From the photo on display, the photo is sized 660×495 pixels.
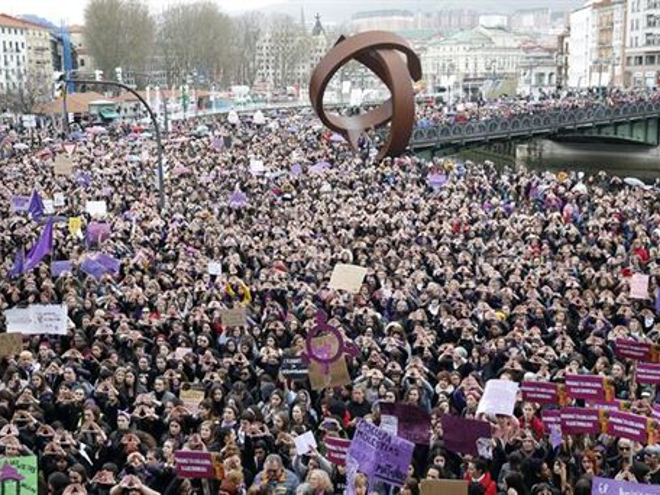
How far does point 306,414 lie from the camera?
9822 millimetres

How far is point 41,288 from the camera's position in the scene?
50.2 feet

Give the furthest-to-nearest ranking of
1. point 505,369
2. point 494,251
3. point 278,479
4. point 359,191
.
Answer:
point 359,191 → point 494,251 → point 505,369 → point 278,479

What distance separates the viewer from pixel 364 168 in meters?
30.6

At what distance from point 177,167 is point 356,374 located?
66.1 feet

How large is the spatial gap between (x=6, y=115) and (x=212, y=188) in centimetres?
4996

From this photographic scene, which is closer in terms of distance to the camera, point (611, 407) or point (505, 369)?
point (611, 407)

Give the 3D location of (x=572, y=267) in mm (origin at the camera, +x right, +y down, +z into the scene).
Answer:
(4001, 322, 16242)

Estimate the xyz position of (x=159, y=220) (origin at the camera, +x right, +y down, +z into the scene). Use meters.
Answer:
(-3.64, -0.57, 21.12)

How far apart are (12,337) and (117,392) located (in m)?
1.90

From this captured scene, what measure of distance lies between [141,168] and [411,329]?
21666mm

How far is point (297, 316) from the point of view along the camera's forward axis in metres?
13.9

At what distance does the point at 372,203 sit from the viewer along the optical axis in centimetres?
2315

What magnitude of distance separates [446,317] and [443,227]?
6416mm

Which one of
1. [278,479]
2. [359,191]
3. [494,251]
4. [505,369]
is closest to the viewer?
[278,479]

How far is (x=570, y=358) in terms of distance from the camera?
36.7 ft

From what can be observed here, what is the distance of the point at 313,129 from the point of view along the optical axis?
4819 centimetres

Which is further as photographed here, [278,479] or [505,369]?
[505,369]

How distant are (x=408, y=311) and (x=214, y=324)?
2759 mm

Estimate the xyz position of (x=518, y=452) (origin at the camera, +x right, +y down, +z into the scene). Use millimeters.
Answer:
(1638, 1776, 8537)

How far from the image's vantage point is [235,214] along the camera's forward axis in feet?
77.8

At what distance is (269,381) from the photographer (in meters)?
11.0

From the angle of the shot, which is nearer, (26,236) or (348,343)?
(348,343)
